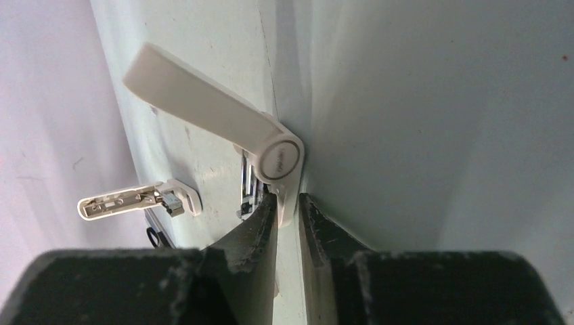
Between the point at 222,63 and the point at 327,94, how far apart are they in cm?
9.7

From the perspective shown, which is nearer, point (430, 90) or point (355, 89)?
point (430, 90)

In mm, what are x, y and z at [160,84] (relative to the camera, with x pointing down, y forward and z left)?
(-27, 99, 44)

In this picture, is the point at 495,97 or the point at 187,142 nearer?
the point at 495,97

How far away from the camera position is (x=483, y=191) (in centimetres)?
8.0

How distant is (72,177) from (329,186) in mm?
780

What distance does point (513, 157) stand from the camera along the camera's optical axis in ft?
0.236

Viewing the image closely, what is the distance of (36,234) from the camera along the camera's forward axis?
0.686 meters

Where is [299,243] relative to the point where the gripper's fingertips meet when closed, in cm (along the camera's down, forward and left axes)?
(2.9, 2.1, -0.7)

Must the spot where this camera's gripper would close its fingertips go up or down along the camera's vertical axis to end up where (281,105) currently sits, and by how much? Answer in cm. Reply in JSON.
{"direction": "up", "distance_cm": 4.7}

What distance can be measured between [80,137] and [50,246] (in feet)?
0.936

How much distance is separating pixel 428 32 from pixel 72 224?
2.917 feet

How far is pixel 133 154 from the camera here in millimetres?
682

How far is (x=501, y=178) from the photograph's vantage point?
2.97 inches

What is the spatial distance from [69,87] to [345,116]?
751mm

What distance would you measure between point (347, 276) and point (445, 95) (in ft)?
0.213

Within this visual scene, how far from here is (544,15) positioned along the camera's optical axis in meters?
0.061

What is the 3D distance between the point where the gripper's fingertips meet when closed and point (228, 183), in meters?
0.099

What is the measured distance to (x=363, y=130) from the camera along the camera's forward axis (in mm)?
109

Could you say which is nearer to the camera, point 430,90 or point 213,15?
point 430,90

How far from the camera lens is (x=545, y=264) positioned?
73 mm

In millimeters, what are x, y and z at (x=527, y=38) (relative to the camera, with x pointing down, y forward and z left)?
(-27, 64, -53)

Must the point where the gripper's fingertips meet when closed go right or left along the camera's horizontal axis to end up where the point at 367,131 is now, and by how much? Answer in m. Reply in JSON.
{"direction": "right", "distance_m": 0.029}

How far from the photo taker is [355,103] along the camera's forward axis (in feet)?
0.355

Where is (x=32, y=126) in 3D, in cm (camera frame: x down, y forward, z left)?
(-7.9, 62.5, 55.7)

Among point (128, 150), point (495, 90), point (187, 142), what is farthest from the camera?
point (128, 150)

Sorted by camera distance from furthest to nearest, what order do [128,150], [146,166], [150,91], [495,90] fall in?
1. [128,150]
2. [146,166]
3. [150,91]
4. [495,90]
